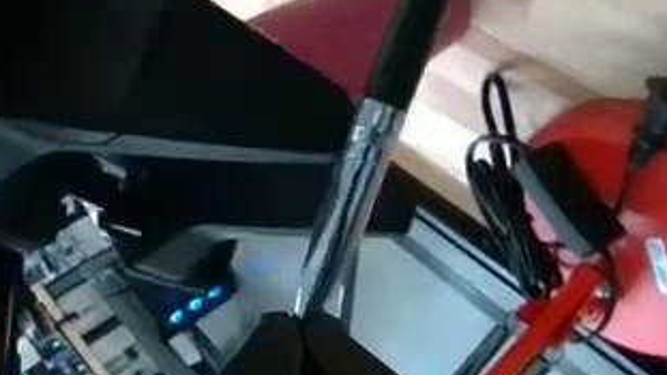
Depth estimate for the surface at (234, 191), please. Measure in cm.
17.2
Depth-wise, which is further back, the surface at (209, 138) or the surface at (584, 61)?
surface at (584, 61)
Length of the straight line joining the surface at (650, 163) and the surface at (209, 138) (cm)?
28.4
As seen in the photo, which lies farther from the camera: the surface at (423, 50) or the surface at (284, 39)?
surface at (284, 39)
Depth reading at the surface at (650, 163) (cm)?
34.3
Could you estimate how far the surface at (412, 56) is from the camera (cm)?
10.3
